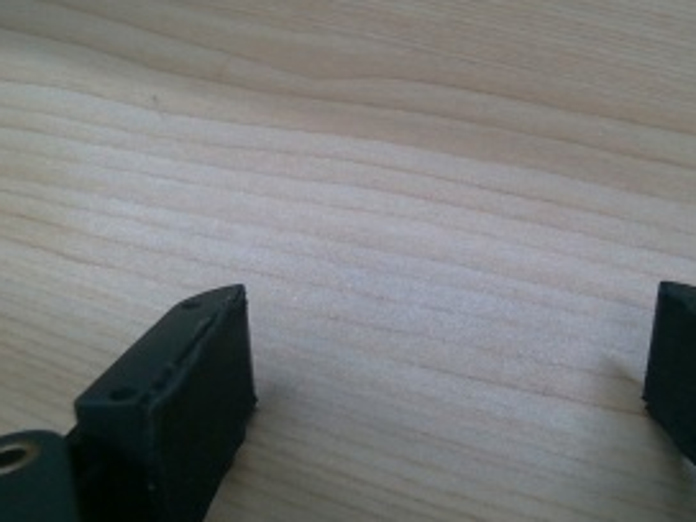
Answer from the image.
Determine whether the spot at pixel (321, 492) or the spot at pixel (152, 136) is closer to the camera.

The spot at pixel (321, 492)

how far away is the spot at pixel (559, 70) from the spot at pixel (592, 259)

6 cm

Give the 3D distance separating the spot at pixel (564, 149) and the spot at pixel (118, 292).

11 cm

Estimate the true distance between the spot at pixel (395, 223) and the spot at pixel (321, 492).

6 cm

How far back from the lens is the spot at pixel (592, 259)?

11 cm

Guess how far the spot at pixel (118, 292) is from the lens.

12 cm

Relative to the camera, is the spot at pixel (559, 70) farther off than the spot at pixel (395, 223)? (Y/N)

Y

